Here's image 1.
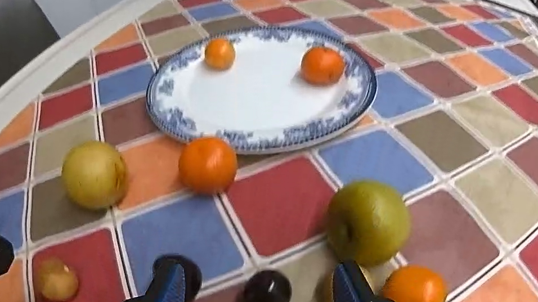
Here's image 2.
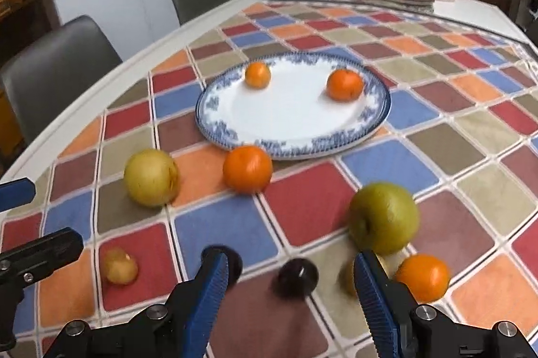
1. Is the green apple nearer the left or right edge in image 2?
Right
